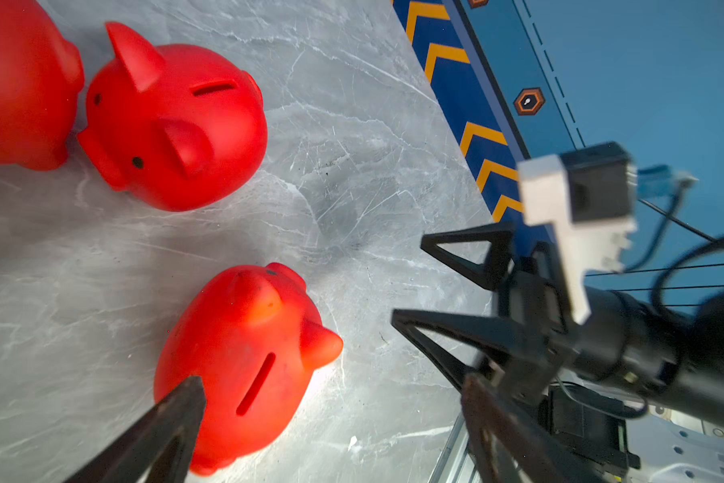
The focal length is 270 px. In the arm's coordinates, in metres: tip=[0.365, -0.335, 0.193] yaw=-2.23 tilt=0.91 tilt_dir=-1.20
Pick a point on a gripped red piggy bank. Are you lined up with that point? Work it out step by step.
Gripped red piggy bank: pixel (20, 73)
Going straight down, the gripper lands at: (265, 363)
Error right in the image ≈ -0.130 m
Error up in the image ≈ 0.135 m
Image right, in the arm's axes = (cos(yaw), sin(yaw)) = (cos(-2.23), sin(-2.23)) = (-0.612, -0.790)
Image up, in the arm's axes = (-sin(yaw), cos(yaw)) = (0.790, -0.612)
Move = error right * image right + error up * image up = -0.130 * (-0.612, -0.790) + 0.135 * (0.790, -0.612) = (0.186, 0.020) m
New position = tip + move = (0.365, -0.335) + (0.186, 0.020) = (0.551, -0.315) m
Length of the move = sqrt(0.186^2 + 0.020^2) = 0.187 m
Lined up (within 0.02 m)? 0.187 >= 0.02, so no
